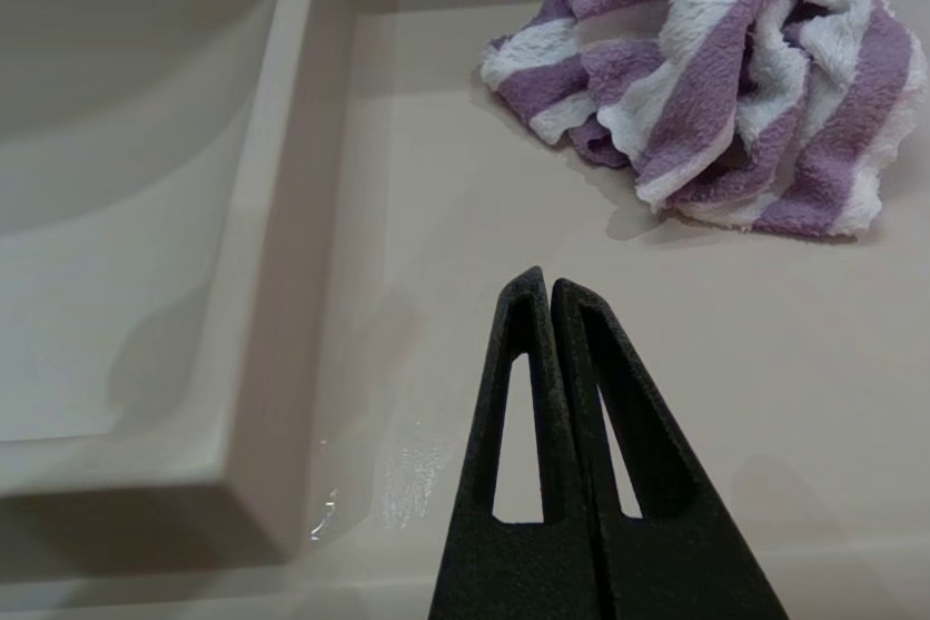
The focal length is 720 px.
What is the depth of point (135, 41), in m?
0.382
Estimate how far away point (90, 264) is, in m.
0.339
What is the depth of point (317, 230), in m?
0.278
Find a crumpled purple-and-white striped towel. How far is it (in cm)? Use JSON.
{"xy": [724, 91], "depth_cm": 24.2}
